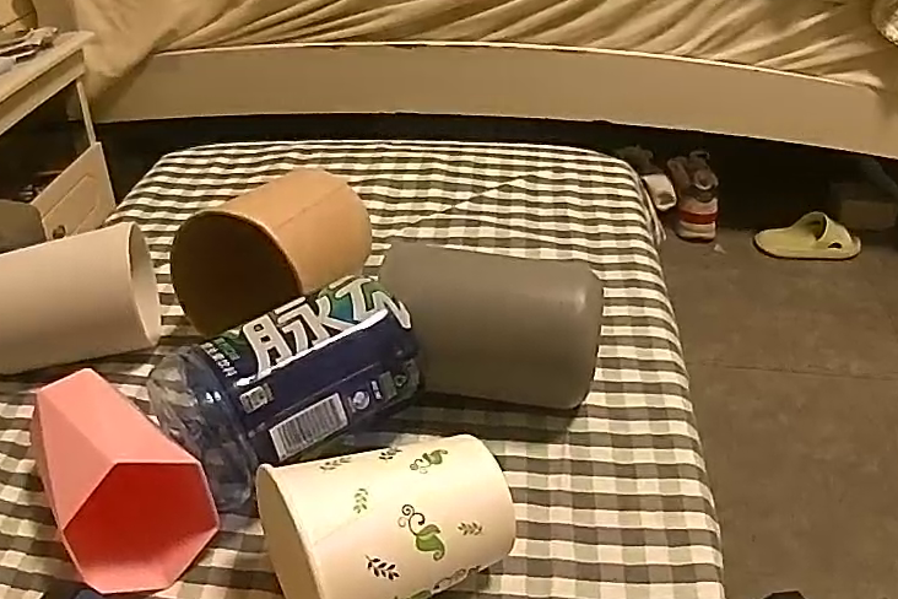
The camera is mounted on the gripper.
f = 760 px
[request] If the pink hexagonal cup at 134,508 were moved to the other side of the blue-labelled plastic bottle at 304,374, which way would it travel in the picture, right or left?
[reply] Right
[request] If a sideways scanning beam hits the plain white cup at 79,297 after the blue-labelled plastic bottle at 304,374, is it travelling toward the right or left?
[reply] Left
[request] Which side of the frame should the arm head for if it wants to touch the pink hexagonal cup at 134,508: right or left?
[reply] Left
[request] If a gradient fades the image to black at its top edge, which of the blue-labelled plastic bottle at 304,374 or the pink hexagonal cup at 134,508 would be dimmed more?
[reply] The blue-labelled plastic bottle
